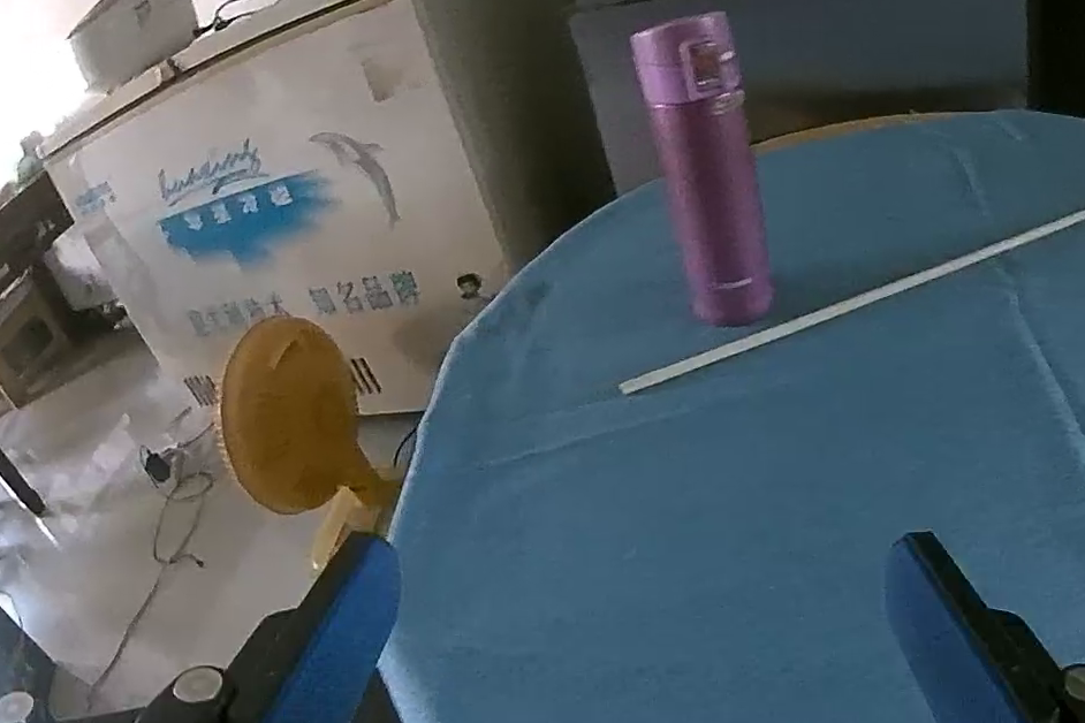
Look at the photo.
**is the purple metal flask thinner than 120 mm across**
yep

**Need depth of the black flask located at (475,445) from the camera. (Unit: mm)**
no black flask in this image

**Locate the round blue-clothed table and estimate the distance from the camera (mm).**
(870,540), 348 mm

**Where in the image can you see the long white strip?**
(893,289)

